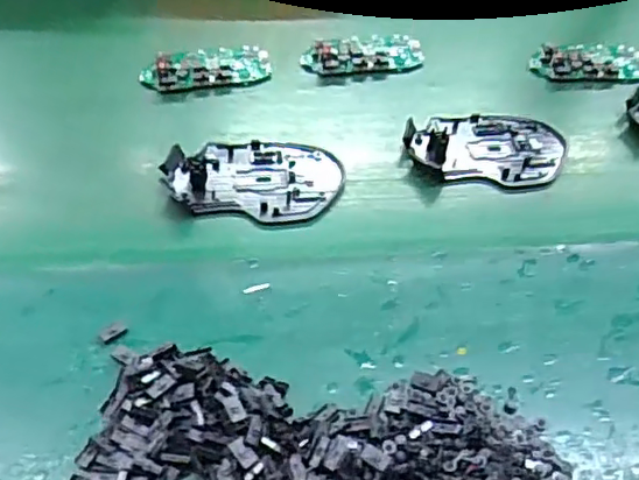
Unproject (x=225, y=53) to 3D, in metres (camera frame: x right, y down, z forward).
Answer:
(-0.075, -0.150, 0.535)

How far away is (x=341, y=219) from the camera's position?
0.427 metres

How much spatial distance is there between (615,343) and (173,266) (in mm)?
254

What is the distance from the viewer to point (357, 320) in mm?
370

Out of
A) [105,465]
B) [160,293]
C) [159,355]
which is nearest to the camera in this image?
[105,465]

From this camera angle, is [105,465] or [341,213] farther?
[341,213]

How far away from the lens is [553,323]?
1.232ft

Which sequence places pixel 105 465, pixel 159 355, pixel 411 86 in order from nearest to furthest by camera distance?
1. pixel 105 465
2. pixel 159 355
3. pixel 411 86

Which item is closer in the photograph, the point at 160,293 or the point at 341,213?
the point at 160,293

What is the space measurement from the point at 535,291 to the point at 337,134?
184mm

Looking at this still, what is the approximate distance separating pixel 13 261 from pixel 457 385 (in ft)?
0.860

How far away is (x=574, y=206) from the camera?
0.440 m

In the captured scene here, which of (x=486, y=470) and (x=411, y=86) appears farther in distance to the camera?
(x=411, y=86)

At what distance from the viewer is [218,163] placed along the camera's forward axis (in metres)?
0.451

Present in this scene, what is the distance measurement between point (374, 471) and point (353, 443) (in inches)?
0.63

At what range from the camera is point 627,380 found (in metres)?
0.356

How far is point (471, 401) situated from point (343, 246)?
12.1cm

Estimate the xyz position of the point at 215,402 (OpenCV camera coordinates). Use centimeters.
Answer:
(-5.0, 7.9, 32.3)

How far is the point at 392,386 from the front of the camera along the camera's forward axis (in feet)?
1.126

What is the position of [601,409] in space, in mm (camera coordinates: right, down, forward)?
(146, 88, 346)

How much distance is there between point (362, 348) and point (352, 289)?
3.9 cm

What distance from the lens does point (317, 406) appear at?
33.4cm

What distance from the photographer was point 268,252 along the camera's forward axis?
0.404 meters
